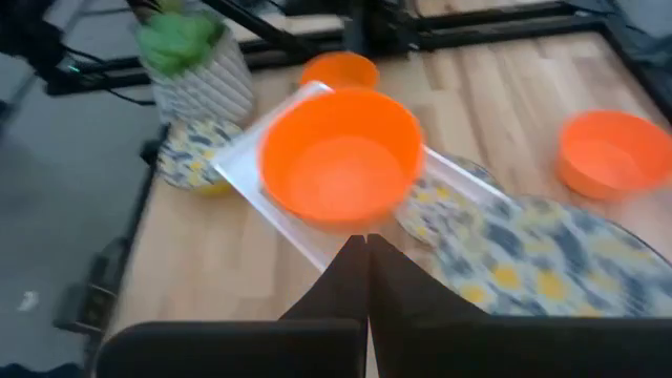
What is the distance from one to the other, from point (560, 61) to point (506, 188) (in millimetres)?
270

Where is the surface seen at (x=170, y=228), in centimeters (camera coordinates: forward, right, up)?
(46.3, -22.1, -5.1)

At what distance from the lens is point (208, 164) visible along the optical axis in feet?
1.62

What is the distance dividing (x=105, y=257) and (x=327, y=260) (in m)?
0.33

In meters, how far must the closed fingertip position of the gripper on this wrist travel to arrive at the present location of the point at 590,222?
0.14

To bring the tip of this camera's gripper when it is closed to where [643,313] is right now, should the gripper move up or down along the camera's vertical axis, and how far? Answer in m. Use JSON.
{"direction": "down", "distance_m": 0.041}

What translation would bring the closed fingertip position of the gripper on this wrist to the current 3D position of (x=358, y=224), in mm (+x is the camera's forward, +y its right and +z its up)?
(128, 7, -4)

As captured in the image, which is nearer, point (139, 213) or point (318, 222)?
point (318, 222)

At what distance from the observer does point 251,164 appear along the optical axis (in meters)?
0.31

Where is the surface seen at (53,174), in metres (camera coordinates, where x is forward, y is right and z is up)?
(1.640, -1.359, 0.080)

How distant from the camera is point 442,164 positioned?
27.9cm

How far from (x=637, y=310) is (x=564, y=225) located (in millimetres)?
50

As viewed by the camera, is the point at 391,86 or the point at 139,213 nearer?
the point at 139,213

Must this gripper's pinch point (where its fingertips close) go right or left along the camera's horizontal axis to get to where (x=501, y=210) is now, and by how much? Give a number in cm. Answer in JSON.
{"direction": "right", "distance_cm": 8.4}

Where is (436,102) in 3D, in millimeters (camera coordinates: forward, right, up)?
(524, 160, 137)

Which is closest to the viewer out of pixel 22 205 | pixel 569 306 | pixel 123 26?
pixel 569 306

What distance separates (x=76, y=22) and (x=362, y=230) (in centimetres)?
335.4

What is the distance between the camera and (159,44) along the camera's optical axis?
0.43 meters

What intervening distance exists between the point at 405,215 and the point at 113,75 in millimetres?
628

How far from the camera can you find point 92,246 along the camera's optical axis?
4.564 feet

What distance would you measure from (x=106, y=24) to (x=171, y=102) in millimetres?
2719

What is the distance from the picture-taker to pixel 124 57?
0.68 meters

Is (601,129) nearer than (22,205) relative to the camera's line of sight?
Yes

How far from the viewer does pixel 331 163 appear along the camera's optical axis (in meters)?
0.28

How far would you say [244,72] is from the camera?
0.52 metres

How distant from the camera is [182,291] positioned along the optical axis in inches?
16.19

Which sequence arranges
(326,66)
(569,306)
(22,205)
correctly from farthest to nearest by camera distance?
(22,205)
(326,66)
(569,306)
